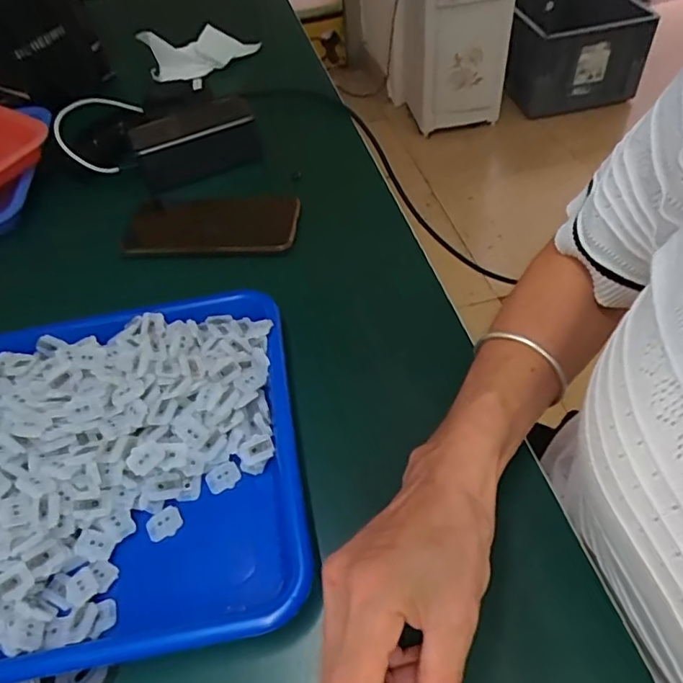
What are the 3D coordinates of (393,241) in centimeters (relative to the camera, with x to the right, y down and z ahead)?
(6.2, -11.8, 64.6)

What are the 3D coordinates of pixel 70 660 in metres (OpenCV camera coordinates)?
(-0.138, 0.163, 0.278)

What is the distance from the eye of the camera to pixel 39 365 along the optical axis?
396 mm

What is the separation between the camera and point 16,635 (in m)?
0.295

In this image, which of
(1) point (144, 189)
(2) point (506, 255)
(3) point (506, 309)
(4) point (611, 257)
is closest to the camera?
(4) point (611, 257)

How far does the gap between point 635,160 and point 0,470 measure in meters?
0.411

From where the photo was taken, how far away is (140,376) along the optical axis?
36.5 cm

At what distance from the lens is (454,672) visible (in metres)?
0.235

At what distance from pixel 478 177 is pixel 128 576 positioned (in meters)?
1.568

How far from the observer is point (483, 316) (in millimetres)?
1345

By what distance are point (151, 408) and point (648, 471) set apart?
0.931 ft

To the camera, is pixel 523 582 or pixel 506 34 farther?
pixel 506 34

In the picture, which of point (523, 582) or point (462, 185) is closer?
point (523, 582)

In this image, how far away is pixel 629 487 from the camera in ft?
0.775

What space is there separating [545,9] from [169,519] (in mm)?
1747

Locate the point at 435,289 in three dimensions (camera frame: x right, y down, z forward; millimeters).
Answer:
(120, -66, 696)

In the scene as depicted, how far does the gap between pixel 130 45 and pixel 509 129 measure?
4.566ft

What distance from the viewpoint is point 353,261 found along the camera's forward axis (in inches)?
25.30

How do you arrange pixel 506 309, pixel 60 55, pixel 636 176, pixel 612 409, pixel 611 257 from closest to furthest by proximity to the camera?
pixel 612 409
pixel 636 176
pixel 611 257
pixel 506 309
pixel 60 55

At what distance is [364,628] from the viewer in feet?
0.717

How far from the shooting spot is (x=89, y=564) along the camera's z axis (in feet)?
1.079

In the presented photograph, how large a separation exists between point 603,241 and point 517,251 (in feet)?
4.105

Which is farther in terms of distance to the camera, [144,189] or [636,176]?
[144,189]
